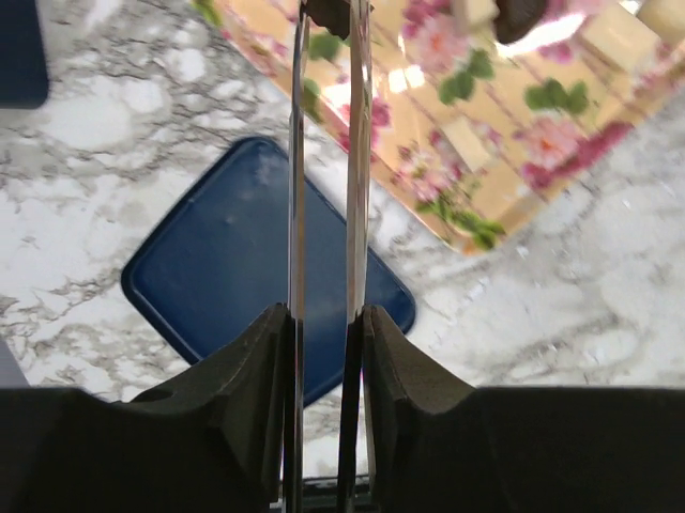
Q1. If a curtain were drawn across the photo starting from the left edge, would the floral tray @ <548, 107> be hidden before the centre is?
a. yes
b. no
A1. b

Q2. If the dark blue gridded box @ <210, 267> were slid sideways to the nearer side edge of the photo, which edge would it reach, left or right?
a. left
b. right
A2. a

